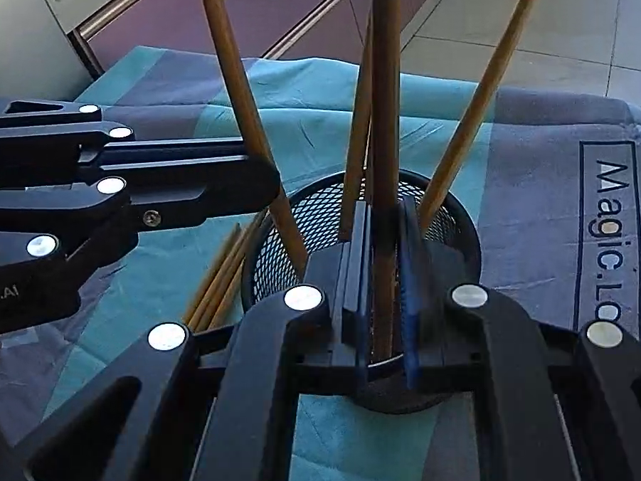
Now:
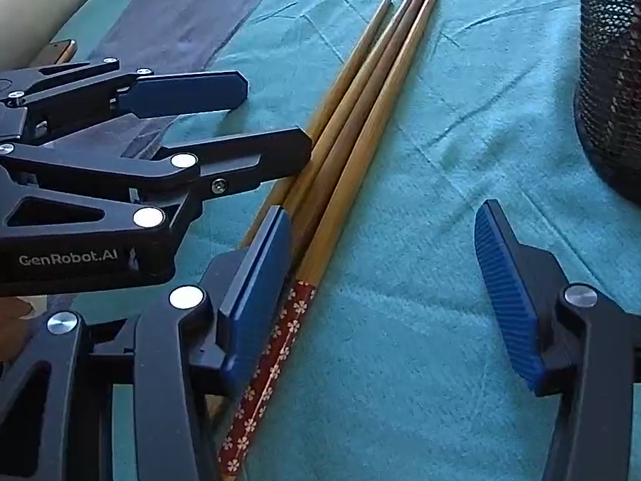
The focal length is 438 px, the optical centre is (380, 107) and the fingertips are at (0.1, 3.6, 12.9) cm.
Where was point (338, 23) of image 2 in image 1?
[206, 237]
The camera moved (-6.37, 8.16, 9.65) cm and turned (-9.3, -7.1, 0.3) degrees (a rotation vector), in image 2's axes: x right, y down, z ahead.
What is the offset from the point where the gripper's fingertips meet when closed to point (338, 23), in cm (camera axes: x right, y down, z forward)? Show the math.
Match in image 1: (206, 237)
Lens distortion: too large to triangulate
Depth ~ 19.7 cm
Right of the camera = (x - centre x) * depth / focal length = (338 - 380) * 19.7 / 438 = -1.9 cm
Down from the camera = (y - centre y) * depth / focal length = (23 - 107) * 19.7 / 438 = -3.8 cm
Offset = (right, down, depth) - fingertips = (-1.9, -3.8, 19.7) - (0.1, 3.6, 12.9) = (-2.0, -7.4, 6.8) cm
Between the fingers? no
